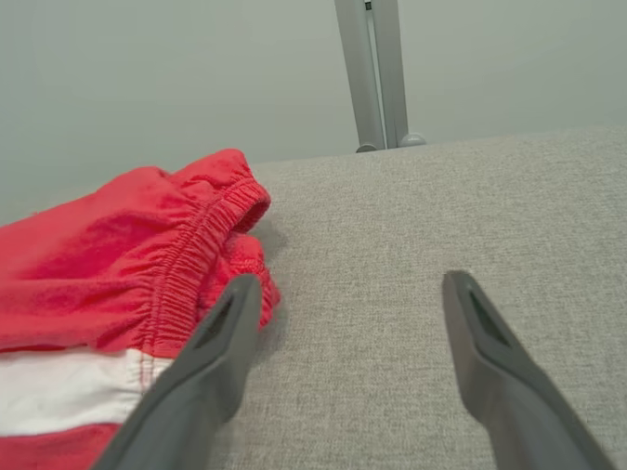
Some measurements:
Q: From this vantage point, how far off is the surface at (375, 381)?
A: Roughly 18.2cm.
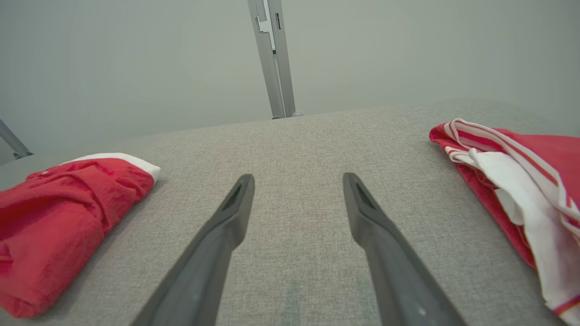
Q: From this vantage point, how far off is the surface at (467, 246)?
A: Roughly 15.9cm.
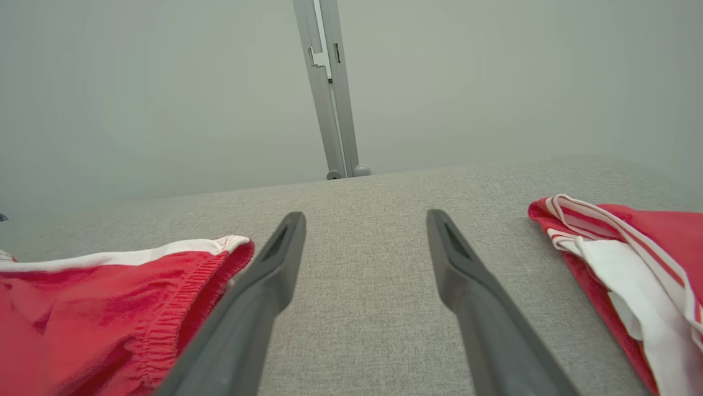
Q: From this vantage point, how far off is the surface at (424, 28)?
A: Roughly 56.2cm.
